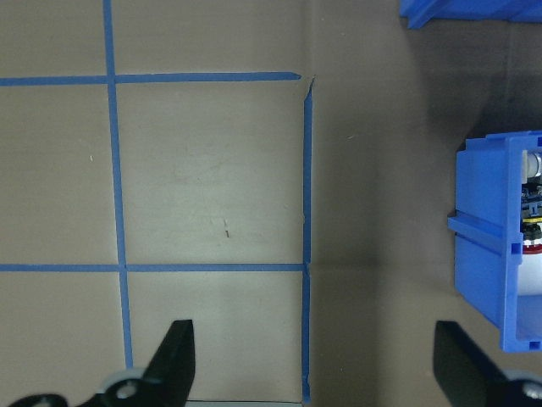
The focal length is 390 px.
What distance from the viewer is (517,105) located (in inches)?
18.48

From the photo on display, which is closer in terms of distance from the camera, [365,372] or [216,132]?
[216,132]

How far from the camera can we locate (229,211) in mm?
496

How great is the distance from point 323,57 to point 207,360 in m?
0.416

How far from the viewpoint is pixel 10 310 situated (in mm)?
522

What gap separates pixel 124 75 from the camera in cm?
47.6

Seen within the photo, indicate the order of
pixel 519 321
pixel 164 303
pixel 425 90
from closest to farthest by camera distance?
pixel 519 321
pixel 425 90
pixel 164 303

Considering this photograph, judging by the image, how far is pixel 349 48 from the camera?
18.32 inches

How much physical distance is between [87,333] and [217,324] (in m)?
0.175

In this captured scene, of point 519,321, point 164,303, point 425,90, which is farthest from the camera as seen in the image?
point 164,303

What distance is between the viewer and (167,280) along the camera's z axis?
510mm

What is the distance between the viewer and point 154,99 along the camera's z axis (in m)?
0.479

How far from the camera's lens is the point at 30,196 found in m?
0.500

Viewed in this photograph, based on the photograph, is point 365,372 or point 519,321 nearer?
point 519,321

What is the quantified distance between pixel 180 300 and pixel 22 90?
32.8cm

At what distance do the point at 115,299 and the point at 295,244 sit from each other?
0.812 feet

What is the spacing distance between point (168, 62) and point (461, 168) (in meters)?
0.372

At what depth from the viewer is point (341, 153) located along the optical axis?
0.482 m

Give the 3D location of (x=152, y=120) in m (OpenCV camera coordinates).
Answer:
(-0.151, -0.102, 0.483)

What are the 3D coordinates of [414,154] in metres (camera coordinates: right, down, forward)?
(0.172, -0.060, 0.481)

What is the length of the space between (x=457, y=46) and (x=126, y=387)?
49.9 cm

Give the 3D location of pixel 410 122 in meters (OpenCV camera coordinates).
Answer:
(0.165, -0.099, 0.475)
